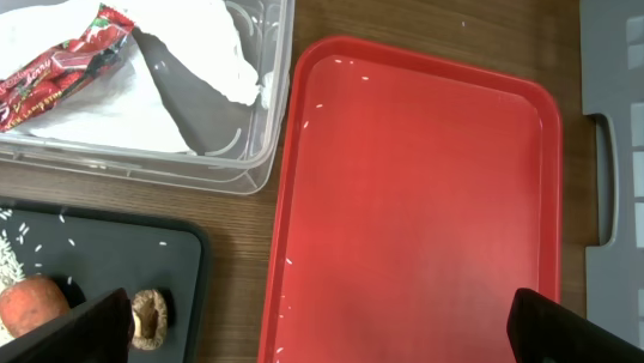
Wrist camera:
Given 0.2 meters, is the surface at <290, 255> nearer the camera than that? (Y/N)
N
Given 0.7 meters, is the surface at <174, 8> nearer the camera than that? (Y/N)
Y
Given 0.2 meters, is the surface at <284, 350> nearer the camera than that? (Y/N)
N
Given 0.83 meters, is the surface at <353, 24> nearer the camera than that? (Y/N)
Y
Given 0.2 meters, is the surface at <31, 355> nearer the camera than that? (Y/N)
Y
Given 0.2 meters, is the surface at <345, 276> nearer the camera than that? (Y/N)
N
